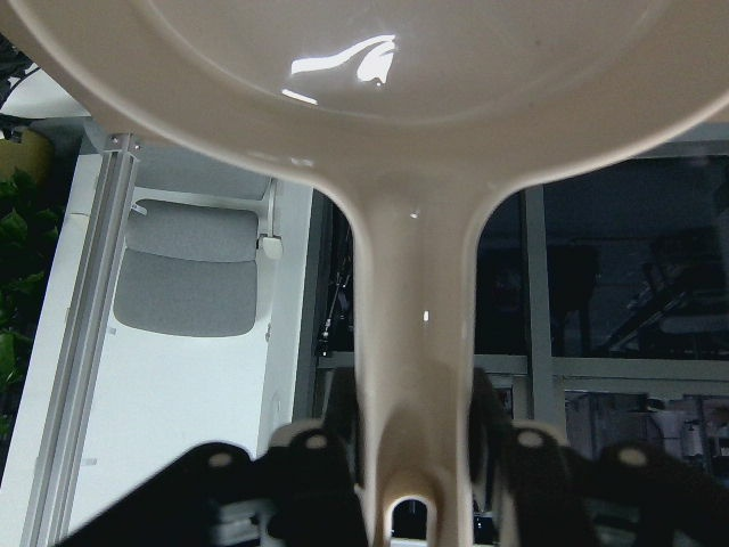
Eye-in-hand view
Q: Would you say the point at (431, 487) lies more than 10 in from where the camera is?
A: No.
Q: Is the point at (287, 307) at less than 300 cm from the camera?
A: Yes.
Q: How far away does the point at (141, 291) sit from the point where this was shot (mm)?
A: Looks like 1771 mm.
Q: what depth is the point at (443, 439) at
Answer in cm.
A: It's about 13.1 cm away.
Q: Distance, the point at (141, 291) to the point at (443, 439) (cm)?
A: ~181.8 cm
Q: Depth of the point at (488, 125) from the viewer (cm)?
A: It's roughly 16.3 cm from the lens.
